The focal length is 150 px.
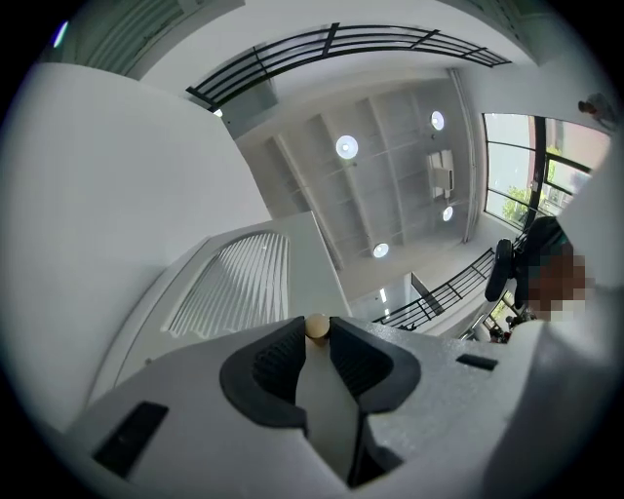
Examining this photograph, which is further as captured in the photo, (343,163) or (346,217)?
(346,217)

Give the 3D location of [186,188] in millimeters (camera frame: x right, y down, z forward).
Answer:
(-665, -300, 589)

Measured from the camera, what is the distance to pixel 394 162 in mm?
3887

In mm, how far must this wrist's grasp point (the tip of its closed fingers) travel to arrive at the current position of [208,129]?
1821

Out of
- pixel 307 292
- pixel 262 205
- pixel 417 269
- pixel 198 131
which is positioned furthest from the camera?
pixel 417 269

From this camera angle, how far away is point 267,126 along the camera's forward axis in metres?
2.69

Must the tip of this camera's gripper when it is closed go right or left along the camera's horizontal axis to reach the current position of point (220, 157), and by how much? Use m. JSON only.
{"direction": "left", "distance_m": 0.876}

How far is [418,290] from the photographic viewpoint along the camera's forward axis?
16.046ft

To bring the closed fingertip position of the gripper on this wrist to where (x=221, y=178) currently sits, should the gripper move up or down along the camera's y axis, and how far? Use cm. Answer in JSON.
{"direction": "up", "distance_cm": 59.3}

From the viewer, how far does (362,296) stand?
5560mm

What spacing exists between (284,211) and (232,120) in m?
2.88

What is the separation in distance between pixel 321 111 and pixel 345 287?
19.751 ft

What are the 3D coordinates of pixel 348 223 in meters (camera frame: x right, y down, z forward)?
(1.160, -0.786, 4.984)

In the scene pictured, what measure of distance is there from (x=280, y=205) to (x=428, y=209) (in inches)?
213.31

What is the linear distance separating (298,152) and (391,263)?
5.22 meters

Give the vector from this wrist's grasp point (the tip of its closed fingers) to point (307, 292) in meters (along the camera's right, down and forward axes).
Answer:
(-0.016, -0.005, 0.037)

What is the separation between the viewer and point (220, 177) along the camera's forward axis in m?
0.98

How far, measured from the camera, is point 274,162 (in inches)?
151.35

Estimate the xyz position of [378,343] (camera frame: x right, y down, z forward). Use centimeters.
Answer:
(3.2, 5.0, 6.3)

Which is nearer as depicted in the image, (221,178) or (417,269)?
(221,178)

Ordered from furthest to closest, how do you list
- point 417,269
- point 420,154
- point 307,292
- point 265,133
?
point 417,269, point 420,154, point 265,133, point 307,292

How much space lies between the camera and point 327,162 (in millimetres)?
3936

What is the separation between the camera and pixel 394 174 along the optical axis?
4096 mm

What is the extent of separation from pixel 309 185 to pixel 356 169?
150.1 centimetres

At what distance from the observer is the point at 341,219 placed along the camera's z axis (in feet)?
16.09

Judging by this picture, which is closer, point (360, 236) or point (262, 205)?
point (262, 205)

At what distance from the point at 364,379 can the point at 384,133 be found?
16.952 feet
